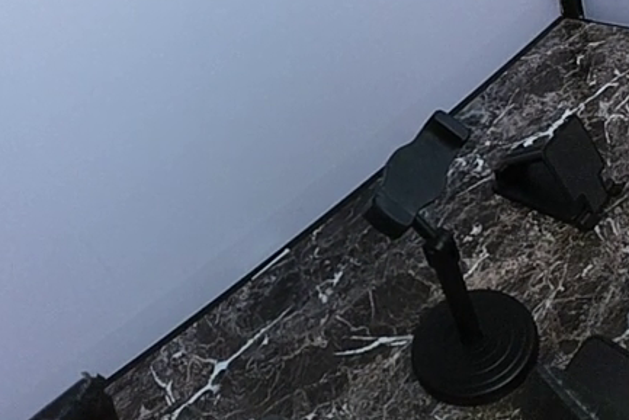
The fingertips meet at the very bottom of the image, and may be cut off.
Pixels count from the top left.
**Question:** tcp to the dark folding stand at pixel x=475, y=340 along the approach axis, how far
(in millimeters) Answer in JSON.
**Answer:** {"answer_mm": 215}

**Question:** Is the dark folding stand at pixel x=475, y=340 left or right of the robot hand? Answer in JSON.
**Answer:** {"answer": "right"}

